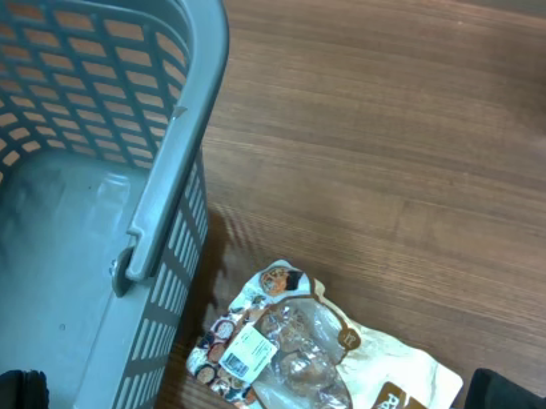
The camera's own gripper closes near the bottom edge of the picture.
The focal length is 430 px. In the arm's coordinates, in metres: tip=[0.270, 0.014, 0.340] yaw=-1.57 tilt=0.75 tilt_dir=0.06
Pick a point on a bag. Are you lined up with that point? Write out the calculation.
Bag: pixel (324, 387)
Going straight down, the gripper lands at: (269, 376)
Offset right in the image ≈ 0.052 m
Offset up in the image ≈ -0.010 m
Image right, in the arm's axes = (cos(yaw), sin(yaw)) = (cos(-1.57), sin(-1.57)) = (0.001, -1.000)
Image up, in the arm's axes = (-sin(yaw), cos(yaw)) = (1.000, 0.001)
Move = offset right * image right + offset up * image up = 0.052 * (0.001, -1.000) + (-0.010) * (1.000, 0.001) = (-0.010, -0.052) m
Goal = tip + move = (0.270, 0.014) + (-0.010, -0.052) = (0.260, -0.038) m
Length of the move = sqrt((-0.010)^2 + (-0.052)^2) = 0.053 m
Lined up (within 0.02 m)? 0.053 >= 0.02, so no
